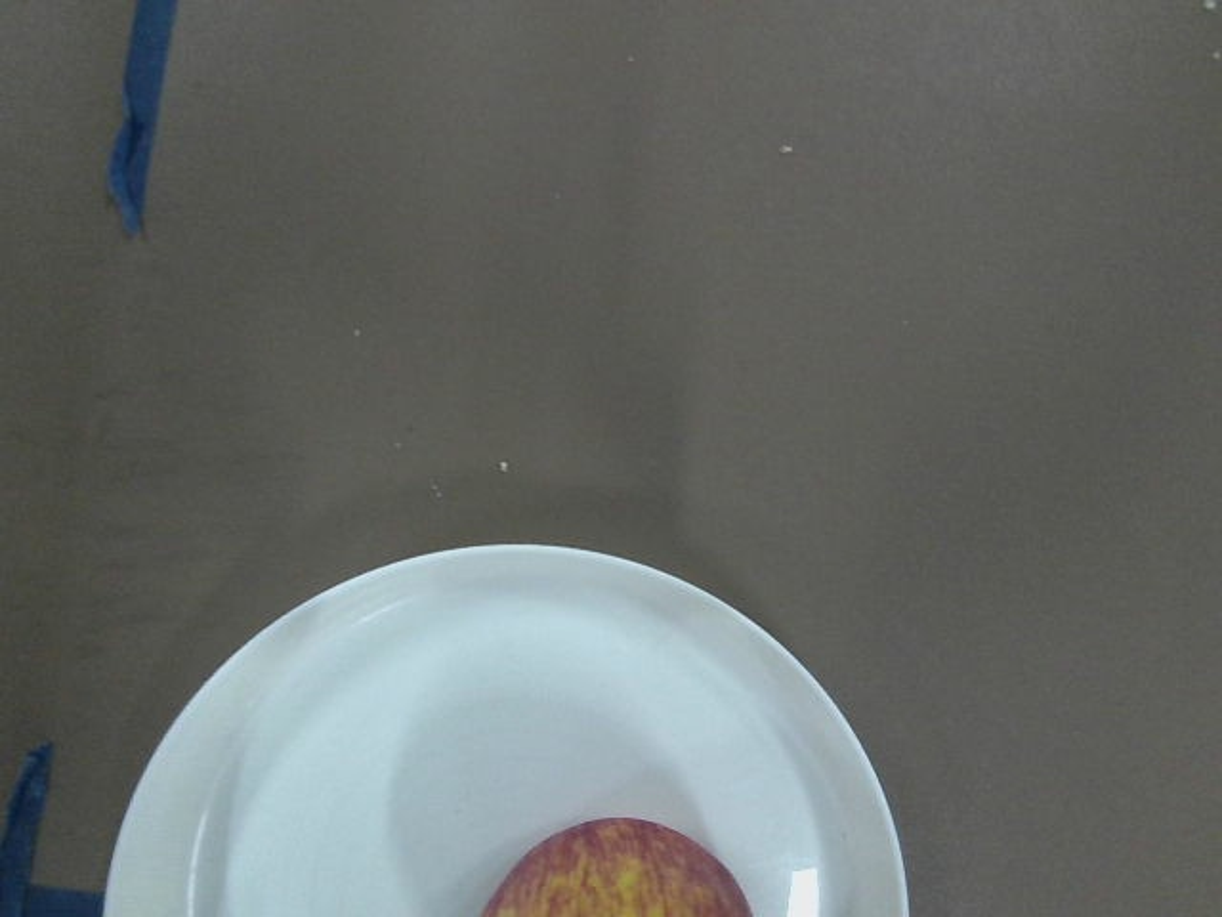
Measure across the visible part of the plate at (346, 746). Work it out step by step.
Physical span ≈ 15.5 cm
Opposite edges: (168, 730), (852, 730)
Apparent span = 852 - 168 = 684 px
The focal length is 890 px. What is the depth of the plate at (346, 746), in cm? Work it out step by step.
Distance from the camera = focal length · physical span / apparent span = 890 · 15.5 / 684 = 20.2 cm
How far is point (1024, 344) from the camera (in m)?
0.226
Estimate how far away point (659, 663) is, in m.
0.219
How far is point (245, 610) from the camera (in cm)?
22.1
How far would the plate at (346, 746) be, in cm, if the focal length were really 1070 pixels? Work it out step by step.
Distance from the camera = focal length · physical span / apparent span = 1070 · 15.5 / 684 = 24.2 cm
